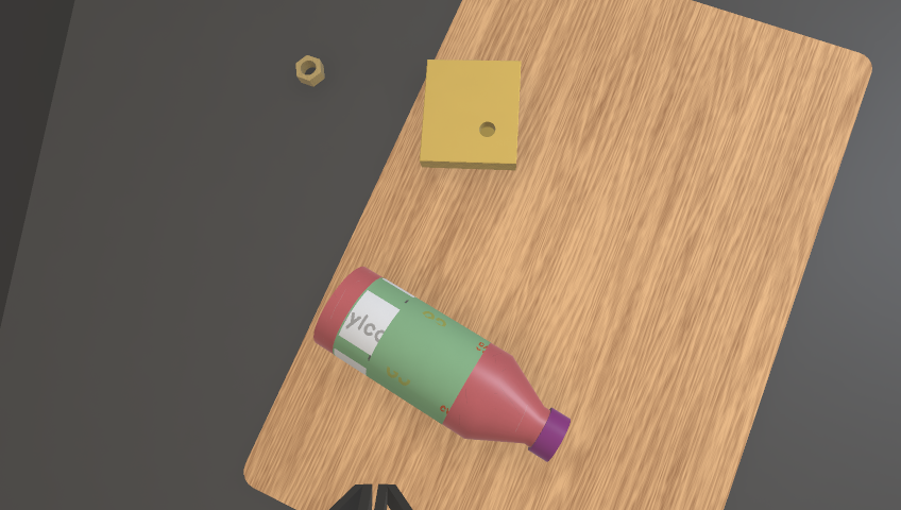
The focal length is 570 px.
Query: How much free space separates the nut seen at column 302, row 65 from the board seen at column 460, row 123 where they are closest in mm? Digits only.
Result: 83
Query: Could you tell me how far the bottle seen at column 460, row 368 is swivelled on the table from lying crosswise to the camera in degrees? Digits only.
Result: 31
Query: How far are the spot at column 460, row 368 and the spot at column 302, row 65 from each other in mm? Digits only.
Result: 269
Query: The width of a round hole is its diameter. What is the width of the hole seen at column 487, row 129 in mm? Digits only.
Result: 12
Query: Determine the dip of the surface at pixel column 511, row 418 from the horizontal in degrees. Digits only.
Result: 28
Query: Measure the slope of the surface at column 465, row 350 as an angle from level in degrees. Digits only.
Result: 37
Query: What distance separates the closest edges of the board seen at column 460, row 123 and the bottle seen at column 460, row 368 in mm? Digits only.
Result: 88
